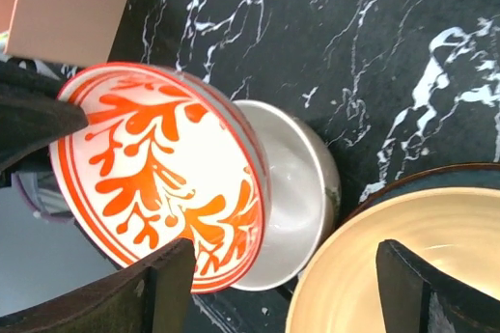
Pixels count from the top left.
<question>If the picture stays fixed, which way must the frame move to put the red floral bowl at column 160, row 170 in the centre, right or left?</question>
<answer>left</answer>
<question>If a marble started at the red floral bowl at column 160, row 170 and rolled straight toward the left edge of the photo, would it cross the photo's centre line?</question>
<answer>no</answer>
